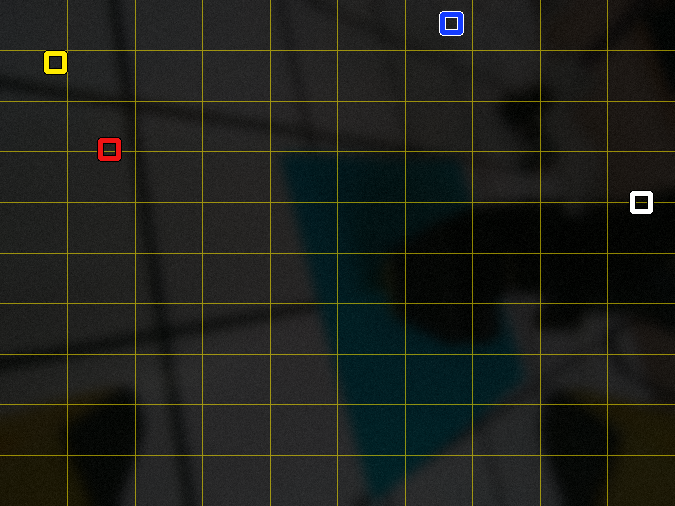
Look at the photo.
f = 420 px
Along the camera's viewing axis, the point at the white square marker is 178 millimetres out.
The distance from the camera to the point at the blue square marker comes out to 417 millimetres.
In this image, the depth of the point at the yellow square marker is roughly 164 millimetres.
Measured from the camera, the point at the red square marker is 169 millimetres away.
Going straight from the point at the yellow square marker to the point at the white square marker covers 250 millimetres.
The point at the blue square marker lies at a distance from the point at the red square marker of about 377 millimetres.
